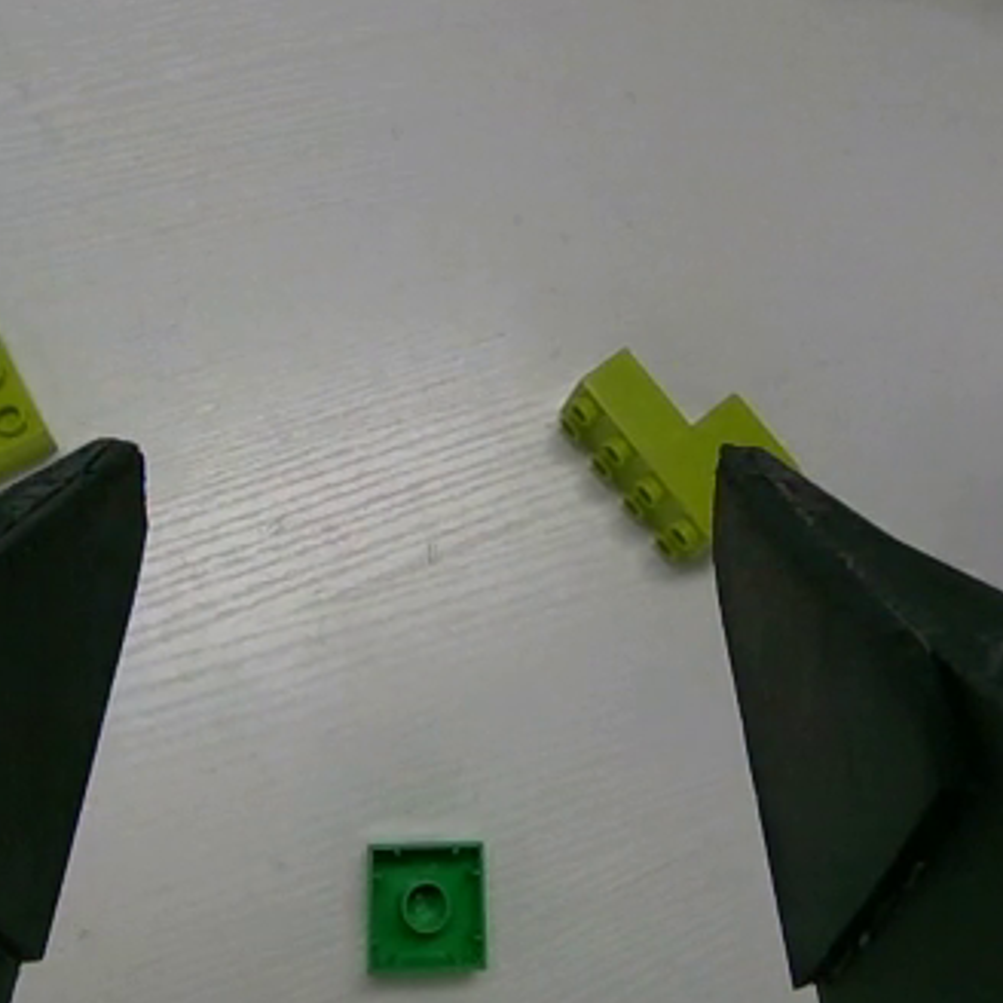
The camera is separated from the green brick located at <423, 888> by 32.7 centimetres.
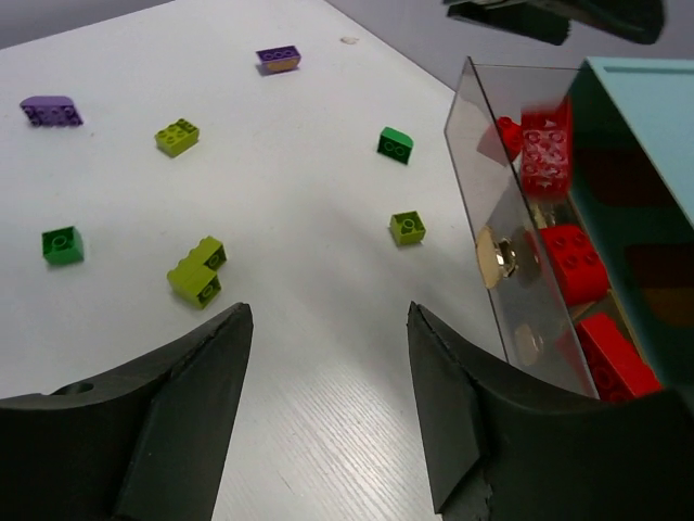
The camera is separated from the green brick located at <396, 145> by 56.5 centimetres.
